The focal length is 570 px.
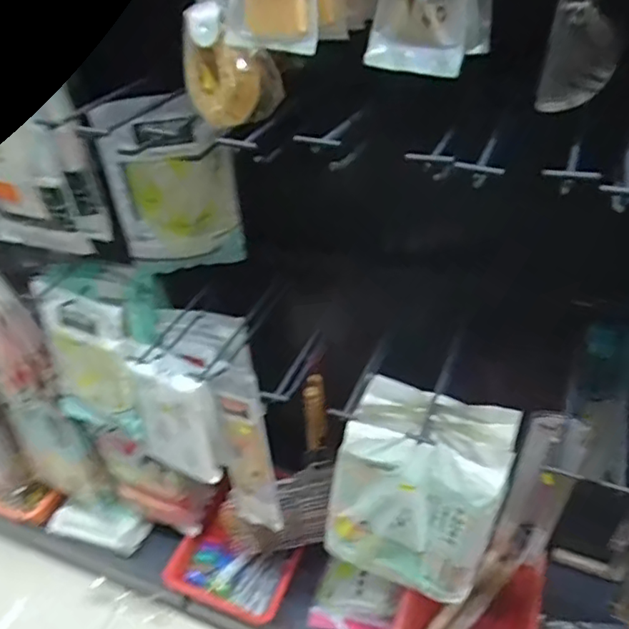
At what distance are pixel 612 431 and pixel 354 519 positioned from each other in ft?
1.42

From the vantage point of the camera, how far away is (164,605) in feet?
4.48

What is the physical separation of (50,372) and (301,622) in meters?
0.73

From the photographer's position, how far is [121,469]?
1.16 metres

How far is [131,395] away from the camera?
92.7 centimetres

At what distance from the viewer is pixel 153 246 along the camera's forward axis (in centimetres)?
85.3

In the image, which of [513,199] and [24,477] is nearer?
[513,199]

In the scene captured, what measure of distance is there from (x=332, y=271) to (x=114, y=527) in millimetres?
762

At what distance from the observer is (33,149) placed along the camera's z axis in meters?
0.68

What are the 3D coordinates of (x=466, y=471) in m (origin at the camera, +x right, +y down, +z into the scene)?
(0.196, 0.202, 0.734)

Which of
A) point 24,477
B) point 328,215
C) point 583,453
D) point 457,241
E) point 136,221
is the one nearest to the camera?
point 583,453

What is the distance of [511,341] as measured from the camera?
1034 millimetres

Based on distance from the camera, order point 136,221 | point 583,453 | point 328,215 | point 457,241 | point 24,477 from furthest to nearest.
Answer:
1. point 24,477
2. point 328,215
3. point 457,241
4. point 136,221
5. point 583,453

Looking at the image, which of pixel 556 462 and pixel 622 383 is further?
pixel 622 383

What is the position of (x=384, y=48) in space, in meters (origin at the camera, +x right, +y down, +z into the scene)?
(0.055, -0.209, 0.447)

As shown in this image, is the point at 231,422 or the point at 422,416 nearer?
the point at 422,416

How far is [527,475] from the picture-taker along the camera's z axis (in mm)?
785

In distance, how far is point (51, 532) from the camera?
1.37m

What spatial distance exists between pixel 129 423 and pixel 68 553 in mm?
639

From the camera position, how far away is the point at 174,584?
3.926ft

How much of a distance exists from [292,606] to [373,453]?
63.5 centimetres

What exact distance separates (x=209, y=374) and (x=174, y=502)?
544mm

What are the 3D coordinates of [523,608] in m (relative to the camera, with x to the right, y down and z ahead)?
(0.420, 0.591, 1.143)
